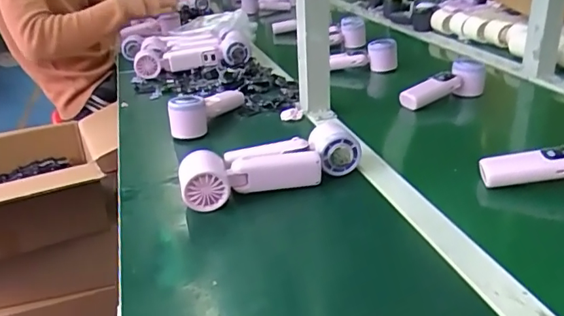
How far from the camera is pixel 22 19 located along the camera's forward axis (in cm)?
121.3

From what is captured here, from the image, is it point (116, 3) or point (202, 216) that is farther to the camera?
point (116, 3)

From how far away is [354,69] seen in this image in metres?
1.04

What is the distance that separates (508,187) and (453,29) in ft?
2.37

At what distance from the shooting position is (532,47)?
905 millimetres

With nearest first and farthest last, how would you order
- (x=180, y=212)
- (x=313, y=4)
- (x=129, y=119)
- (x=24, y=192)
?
(x=180, y=212), (x=313, y=4), (x=129, y=119), (x=24, y=192)

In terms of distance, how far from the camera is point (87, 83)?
59.59 inches

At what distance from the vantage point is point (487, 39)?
1.16 metres

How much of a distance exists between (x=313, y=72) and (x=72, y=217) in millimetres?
648

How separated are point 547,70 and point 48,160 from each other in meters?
1.24

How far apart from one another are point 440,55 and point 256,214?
886 mm

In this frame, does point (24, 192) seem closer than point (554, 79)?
No

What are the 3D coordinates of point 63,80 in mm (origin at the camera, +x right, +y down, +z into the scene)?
(-650, -231, 1530)

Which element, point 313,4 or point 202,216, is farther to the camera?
point 313,4

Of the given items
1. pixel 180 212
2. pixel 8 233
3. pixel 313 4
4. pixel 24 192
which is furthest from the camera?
pixel 8 233

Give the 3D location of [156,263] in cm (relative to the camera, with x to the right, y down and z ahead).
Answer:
(-12.4, 10.4, 50.6)

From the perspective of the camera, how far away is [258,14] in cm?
163.7

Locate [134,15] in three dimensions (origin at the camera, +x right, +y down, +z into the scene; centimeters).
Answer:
(-37.2, -36.0, 129.4)

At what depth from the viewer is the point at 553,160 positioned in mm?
581

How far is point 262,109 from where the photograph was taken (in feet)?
2.87

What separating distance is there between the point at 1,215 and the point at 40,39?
1.538ft

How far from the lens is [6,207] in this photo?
102.7 cm

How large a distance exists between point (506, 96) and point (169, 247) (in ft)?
2.83
